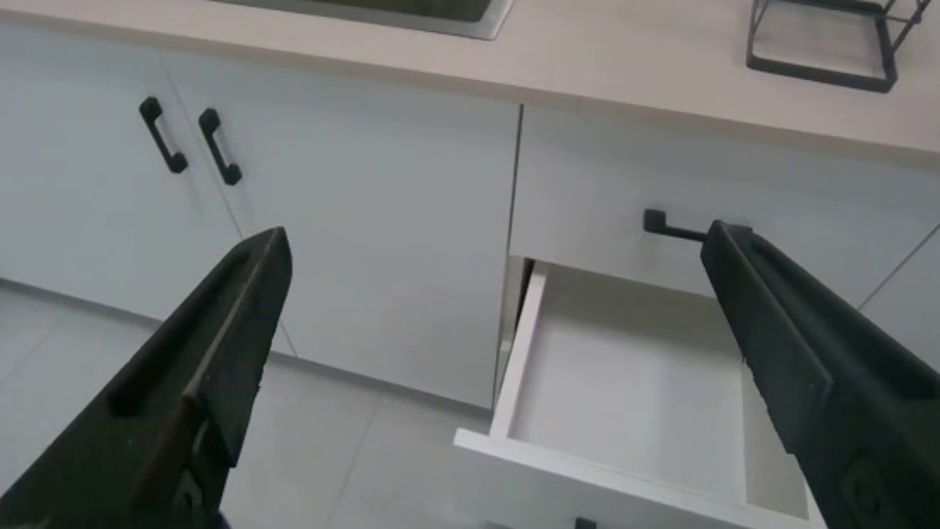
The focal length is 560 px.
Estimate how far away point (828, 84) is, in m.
0.490
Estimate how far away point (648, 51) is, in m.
0.520
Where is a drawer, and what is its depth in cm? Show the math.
Pixel: (843, 211)
Edge pixels: (516, 184), (914, 249)
Span in the image = √((914 − 516)² + (249 − 184)²) = 403 px
True span ≈ 37.7 cm
Depth = focal length × true span / span in the image = 560 × 37.7 / 403 = 52.4 cm
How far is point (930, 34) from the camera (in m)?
0.557
